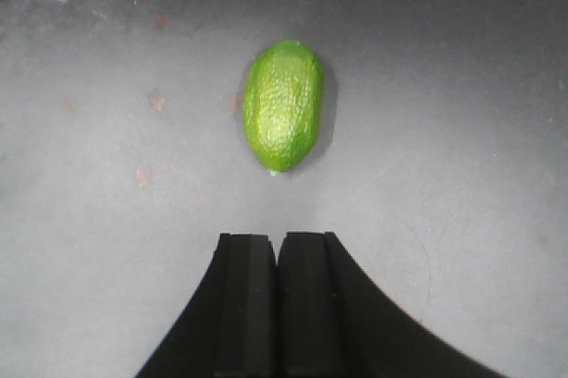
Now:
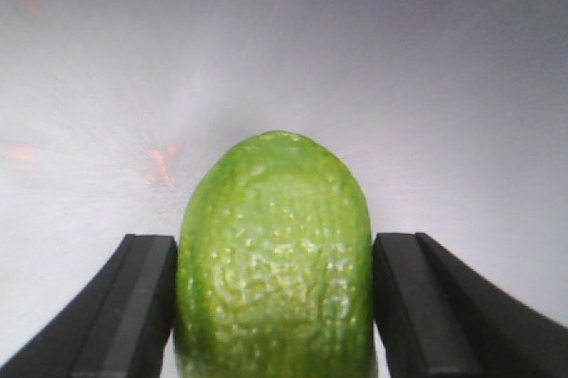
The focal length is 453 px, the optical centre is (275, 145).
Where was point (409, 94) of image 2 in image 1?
[388, 54]
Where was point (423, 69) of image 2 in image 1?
[397, 38]
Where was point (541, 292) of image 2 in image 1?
[484, 180]
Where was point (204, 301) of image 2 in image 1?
[259, 135]
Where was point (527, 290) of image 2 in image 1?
[474, 178]
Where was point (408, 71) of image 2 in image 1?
[387, 40]
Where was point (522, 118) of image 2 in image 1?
[466, 66]
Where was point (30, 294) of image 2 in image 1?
[162, 183]
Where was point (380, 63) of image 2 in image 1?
[369, 35]
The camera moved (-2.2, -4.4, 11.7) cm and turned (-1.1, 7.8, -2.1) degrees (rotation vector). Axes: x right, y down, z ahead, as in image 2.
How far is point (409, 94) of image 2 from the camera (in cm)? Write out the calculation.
In image 1: (388, 54)
Lens distortion: small
With the camera's turn undone = (388, 54) rotated by (1.1, -7.8, 2.1) degrees = (328, 50)
Parallax in x = 328 - 409 = -81 px
Pixels from centre = 328 - 275 = 53 px
Depth = (focal length * move right - pixels from centre * move ahead) / parallax = (453 * (-2.2) - 53 * 11.7) / (-81) = (-996.6 - 620.1) / (-81) = -1616.7 / (-81) = 20.0 cm
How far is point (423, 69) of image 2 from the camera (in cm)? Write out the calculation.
In image 1: (397, 38)
Lens distortion: small
With the camera's turn undone = (397, 38) rotated by (1.1, -7.8, 2.1) degrees = (337, 35)
Parallax in x = 337 - 423 = -86 px
Pixels from centre = 337 - 275 = 62 px
Depth = (focal length * move right - pixels from centre * move ahead) / parallax = (453 * (-2.2) - 62 * 11.7) / (-86) = (-996.6 - 725.4) / (-86) = -1722 / (-86) = 20.0 cm
